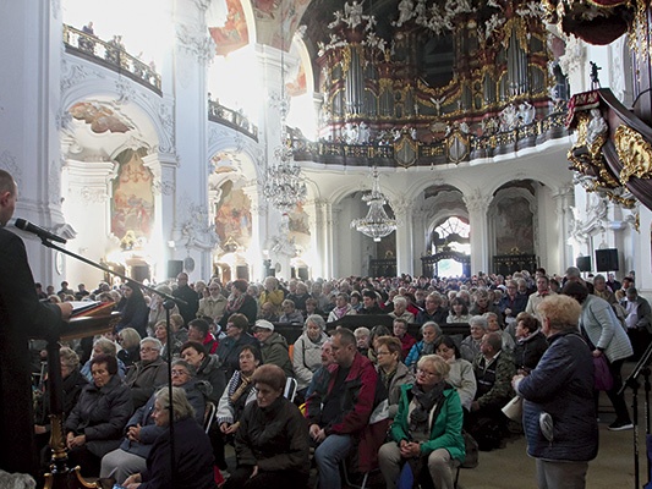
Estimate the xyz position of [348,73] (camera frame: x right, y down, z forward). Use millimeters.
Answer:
(942, -7316, 25124)

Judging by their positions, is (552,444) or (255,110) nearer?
(552,444)

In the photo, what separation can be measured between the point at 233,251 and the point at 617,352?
56.2 feet

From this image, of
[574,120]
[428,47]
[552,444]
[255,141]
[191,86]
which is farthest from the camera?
[428,47]

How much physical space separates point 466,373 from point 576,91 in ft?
39.4

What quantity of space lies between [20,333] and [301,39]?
2503 centimetres

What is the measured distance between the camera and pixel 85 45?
12.3 m

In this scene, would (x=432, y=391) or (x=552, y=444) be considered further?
(x=432, y=391)

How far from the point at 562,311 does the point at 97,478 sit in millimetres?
3733

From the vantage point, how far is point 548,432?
3116 millimetres

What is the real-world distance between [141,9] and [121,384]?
43.7 ft

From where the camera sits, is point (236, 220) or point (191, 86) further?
point (236, 220)

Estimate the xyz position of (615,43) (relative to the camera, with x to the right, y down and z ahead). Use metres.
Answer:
(4.98, -3.46, 10.13)

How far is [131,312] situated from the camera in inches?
319

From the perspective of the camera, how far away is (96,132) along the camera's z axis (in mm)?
16662

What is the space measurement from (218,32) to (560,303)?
61.8ft

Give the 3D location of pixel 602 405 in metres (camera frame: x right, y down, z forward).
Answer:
(3.23, 1.88, 6.88)

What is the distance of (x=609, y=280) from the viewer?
12191 millimetres

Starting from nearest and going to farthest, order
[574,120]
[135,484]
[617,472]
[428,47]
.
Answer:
[135,484] < [617,472] < [574,120] < [428,47]

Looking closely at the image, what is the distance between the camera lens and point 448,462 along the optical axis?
12.6 ft

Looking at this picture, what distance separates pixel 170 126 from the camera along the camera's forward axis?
14.9 meters

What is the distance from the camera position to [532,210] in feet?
88.8

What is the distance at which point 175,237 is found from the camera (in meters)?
14.8
